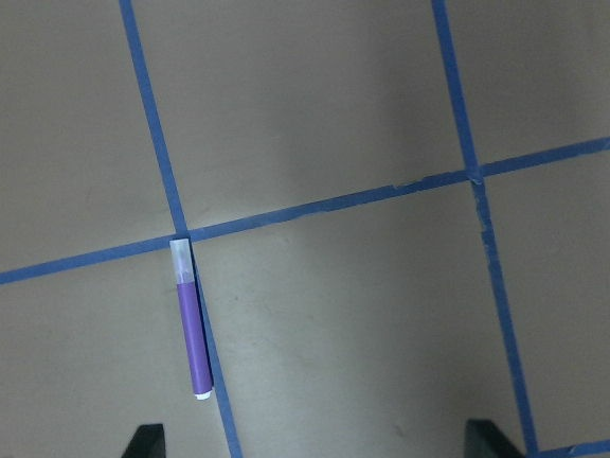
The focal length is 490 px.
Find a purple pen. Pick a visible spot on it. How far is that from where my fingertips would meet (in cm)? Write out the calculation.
Where the fingertips would meet: at (312, 432), depth ≈ 16.0 cm
Purple pen: at (201, 381), depth ≈ 40.6 cm
Ahead = object depth - fingertip depth = 40.6 - 16.0 = 24.6 cm
Right of the fingertips ≈ -7.2 cm
Down from the fingertips ≈ 4.6 cm
Total distance = √(ahead² + right² + down²) = √(24.6² + (-7.2)² + 4.6²) = 26.0 cm
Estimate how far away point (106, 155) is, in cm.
40.8
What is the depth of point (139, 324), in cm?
41.9
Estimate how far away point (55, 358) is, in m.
0.426
